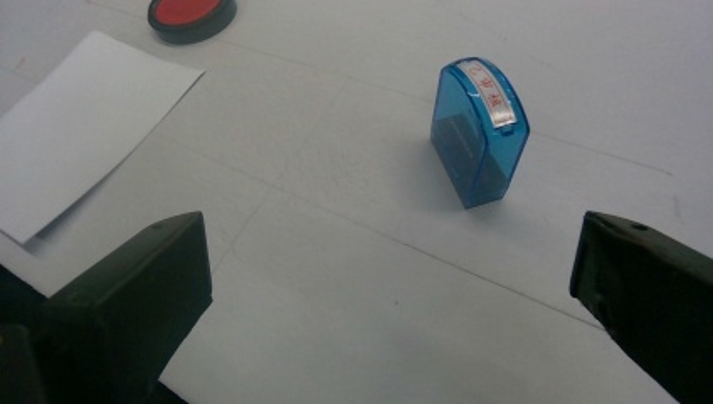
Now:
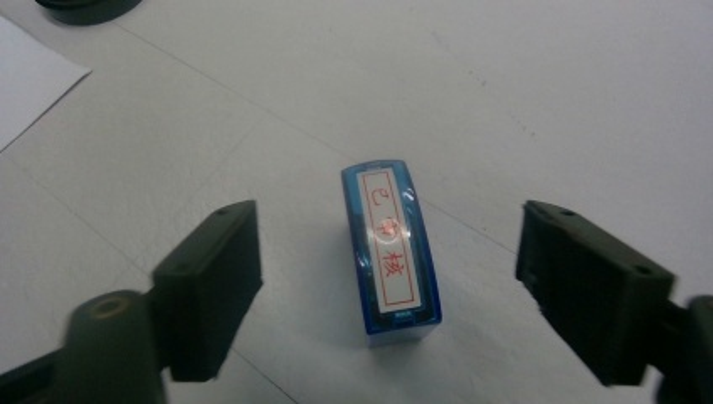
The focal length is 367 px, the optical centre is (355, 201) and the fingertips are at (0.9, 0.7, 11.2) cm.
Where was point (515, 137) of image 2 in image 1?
[537, 68]
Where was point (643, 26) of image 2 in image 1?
out of view
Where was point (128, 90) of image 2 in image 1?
[238, 79]
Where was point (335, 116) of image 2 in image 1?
[401, 74]
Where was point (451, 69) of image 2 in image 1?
[479, 34]
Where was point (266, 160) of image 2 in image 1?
[357, 108]
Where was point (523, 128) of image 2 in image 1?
[541, 62]
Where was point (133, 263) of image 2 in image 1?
[273, 186]
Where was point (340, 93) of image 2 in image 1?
[401, 59]
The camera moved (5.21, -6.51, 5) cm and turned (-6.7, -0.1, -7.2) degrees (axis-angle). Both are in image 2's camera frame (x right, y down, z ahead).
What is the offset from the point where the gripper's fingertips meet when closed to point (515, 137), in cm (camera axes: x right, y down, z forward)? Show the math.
In image 1: (537, 68)
Lens distortion: small
Without the rotation = (537, 68) rotated by (6.7, 0.1, 7.2) degrees = (565, 43)
Parallax in y = 43 - 137 = -94 px
Pixels from centre = 43 - 201 = -158 px
Depth = (focal length * move down - pixels from centre * move ahead) / parallax = (367 * (-6.51) - (-158) * 5) / (-94) = (-2389.17 - (-790)) / (-94) = -1599.17 / (-94) = 17.0 cm
Right of the camera = (x - centre x) * depth / focal length = (515 - 355) * 17.0 / 367 = 7.4 cm
Down from the camera = (y - centre y) * depth / focal length = (137 - 201) * 17.0 / 367 = -3.0 cm
Offset = (right, down, depth) - fingertips = (7.4, -3.0, 17.0) - (0.9, 0.7, 11.2) = (6.5, -3.7, 5.8) cm
Would closing now pinch that exact spot? no
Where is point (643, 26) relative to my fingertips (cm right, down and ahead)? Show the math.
In image 1: out of view, so can't triangulate
Estimated depth: about 19.0 cm
Right of the camera: about 15.0 cm
Down from the camera: about -9.2 cm
Offset = (right, down, depth) - fingertips = (15.0, -9.2, 19.0) - (0.9, 0.7, 11.2) = (14.1, -9.9, 7.8) cm
Would closing now pinch that exact spot? no
